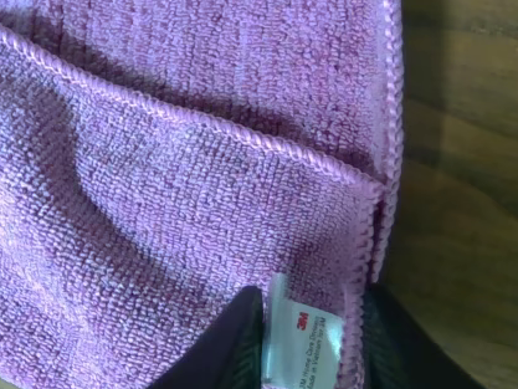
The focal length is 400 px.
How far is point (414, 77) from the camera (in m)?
0.111
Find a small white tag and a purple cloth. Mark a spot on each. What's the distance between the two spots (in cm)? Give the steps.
Small white tag: at (302, 344), depth ≈ 9.1 cm
Purple cloth: at (158, 137), depth ≈ 10.8 cm
Gap in the image plane ≈ 6.2 cm
Depth gap = 10.8 - 9.1 = 1.7 cm
Total distance = sqrt(gap in the image plane^2 + depth gap^2) = sqrt(6.2^2 + 1.7^2) = 6.4 cm
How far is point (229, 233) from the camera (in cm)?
10.2
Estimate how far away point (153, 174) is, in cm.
10.6
